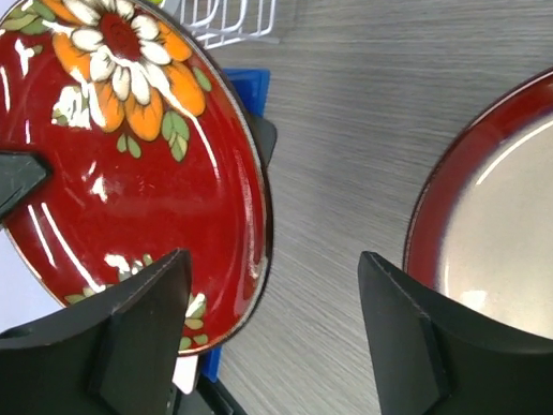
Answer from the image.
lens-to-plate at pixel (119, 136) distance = 17.8 centimetres
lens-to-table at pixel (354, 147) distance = 29.0 centimetres
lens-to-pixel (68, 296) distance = 21.1 centimetres
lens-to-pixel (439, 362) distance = 7.5 centimetres
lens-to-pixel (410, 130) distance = 25.5 centimetres
